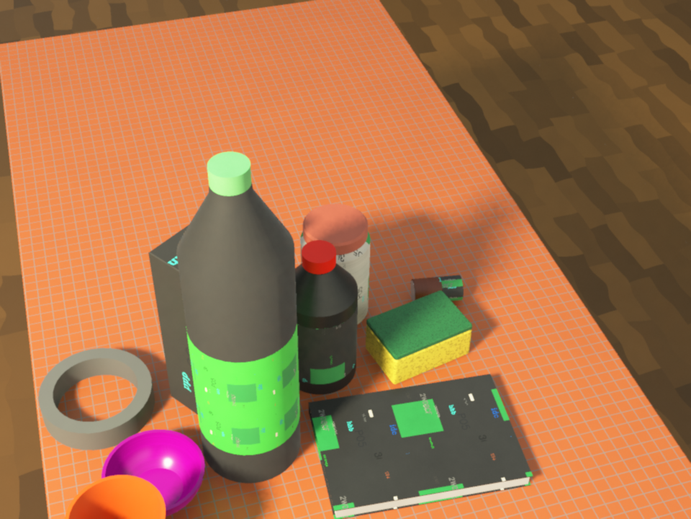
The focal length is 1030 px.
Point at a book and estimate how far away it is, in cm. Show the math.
Position in the image: (416, 446)
Edge pixels: (320, 461), (512, 427)
Size in pixels = sqrt((512 - 320)^2 + (461 - 427)^2) = 195 px
Actual size ≈ 17.5 cm
Depth = focal length * actual size / size in pixels = 1030 * 17.5 / 195 = 92.4 cm
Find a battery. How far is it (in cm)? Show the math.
Position in the image: (436, 285)
Edge pixels: (411, 291), (463, 287)
Size in pixels = sqrt((463 - 411)^2 + (291 - 287)^2) = 52 px
Actual size ≈ 5.4 cm
Depth = focal length * actual size / size in pixels = 1030 * 5.4 / 52 = 107.0 cm
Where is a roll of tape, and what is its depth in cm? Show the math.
Position in the image: (106, 427)
Edge pixels: (41, 413), (152, 385)
Size in pixels = sqrt((152 - 41)^2 + (413 - 385)^2) = 114 px
Actual size ≈ 10.0 cm
Depth = focal length * actual size / size in pixels = 1030 * 10.0 / 114 = 90.4 cm
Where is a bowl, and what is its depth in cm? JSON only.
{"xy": [160, 464], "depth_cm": 90.2}
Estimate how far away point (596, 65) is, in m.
2.760
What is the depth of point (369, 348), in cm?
100.3
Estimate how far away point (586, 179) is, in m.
2.393
